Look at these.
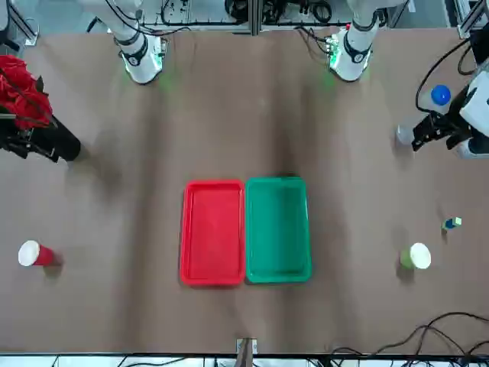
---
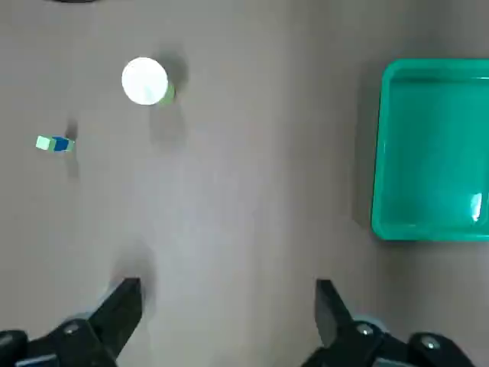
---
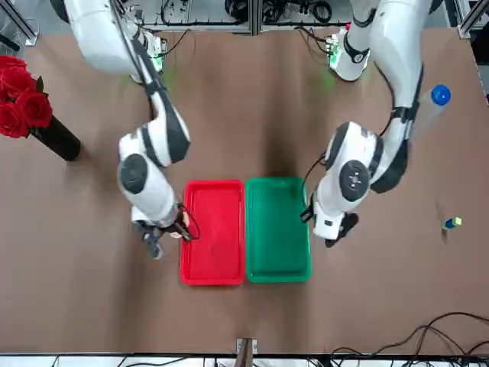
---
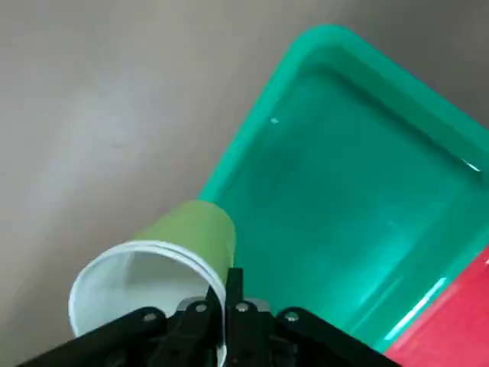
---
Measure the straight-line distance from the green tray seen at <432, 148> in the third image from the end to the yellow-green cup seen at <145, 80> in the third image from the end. Around 52.4 cm
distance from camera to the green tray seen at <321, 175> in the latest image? Around 27.8 cm
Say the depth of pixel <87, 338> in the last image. Around 9.1 cm
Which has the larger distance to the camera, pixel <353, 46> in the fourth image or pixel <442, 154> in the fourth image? Pixel <442, 154> in the fourth image
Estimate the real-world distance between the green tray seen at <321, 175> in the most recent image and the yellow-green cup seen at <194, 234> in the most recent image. Around 17.3 cm
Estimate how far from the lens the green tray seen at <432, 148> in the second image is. Around 54.5 cm
